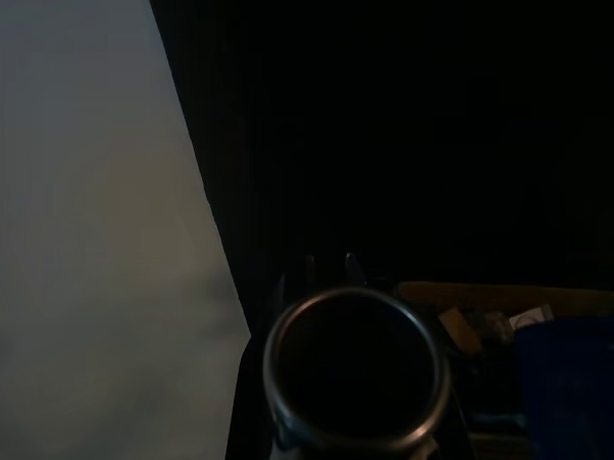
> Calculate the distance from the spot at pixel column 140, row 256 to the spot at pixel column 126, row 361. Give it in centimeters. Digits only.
17.4
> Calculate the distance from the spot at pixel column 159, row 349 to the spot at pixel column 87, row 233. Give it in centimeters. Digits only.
17.9
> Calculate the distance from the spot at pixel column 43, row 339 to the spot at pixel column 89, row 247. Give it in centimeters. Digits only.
15.7
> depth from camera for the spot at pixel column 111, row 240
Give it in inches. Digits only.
15.1
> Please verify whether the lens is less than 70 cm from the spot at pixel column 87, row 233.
Yes
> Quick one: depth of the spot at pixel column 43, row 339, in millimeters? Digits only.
455
